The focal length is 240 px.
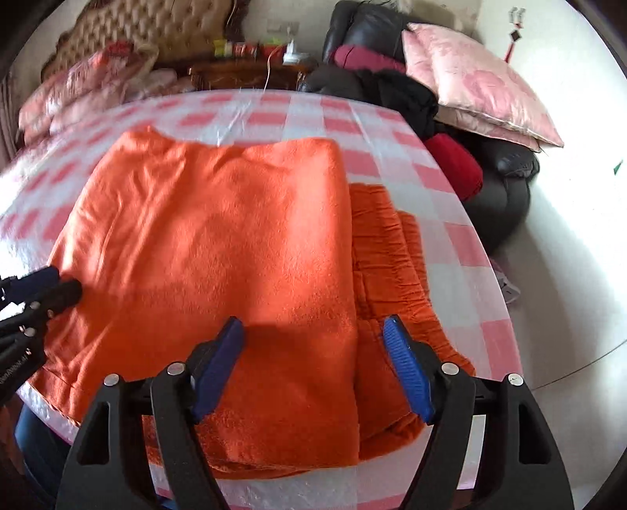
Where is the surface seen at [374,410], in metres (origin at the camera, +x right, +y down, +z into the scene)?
(0.024, 0.061, 0.083)

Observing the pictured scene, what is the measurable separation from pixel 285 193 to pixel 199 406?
13.1 cm

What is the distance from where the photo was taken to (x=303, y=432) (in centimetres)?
7.5

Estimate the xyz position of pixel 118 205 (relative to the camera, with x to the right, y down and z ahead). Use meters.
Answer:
(-0.150, -0.042, 0.137)

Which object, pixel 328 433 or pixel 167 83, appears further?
pixel 167 83

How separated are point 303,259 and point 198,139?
0.779ft

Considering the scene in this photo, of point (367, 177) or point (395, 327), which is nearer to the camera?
point (395, 327)

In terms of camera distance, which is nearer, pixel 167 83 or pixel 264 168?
pixel 264 168

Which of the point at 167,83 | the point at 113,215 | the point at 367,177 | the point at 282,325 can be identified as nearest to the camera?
the point at 282,325

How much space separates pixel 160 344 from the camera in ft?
0.327

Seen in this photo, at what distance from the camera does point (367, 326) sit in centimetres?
11.4

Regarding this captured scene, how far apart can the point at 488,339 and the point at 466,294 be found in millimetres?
43

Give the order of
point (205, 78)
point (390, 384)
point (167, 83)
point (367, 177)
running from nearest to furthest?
point (390, 384), point (367, 177), point (205, 78), point (167, 83)

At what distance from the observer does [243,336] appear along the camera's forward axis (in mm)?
105

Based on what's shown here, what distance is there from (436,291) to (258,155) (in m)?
0.170

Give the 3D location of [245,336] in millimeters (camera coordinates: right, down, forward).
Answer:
(-33, 36, 107)

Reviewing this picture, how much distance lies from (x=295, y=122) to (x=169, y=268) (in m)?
0.272

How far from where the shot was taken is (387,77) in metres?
0.548

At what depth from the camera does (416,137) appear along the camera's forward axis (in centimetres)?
34.9

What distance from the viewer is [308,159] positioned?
16.2 cm

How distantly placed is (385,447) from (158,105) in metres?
0.581

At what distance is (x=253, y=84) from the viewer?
805 millimetres

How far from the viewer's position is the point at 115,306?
10.4 cm
